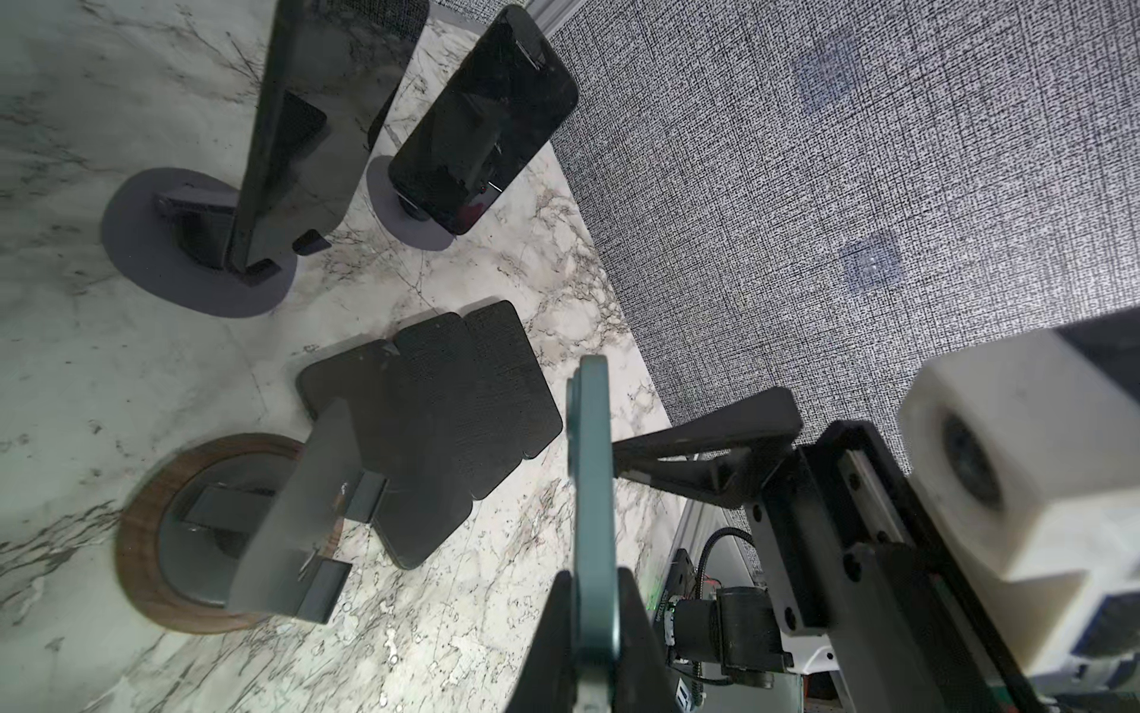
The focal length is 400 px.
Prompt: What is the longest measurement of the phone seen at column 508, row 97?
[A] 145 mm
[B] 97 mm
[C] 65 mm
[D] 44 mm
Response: A

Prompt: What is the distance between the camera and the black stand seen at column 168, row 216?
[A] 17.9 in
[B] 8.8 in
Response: B

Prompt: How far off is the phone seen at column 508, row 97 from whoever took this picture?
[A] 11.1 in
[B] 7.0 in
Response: A

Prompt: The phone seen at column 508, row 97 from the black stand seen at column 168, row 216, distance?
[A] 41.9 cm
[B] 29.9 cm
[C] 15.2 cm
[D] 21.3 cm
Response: D

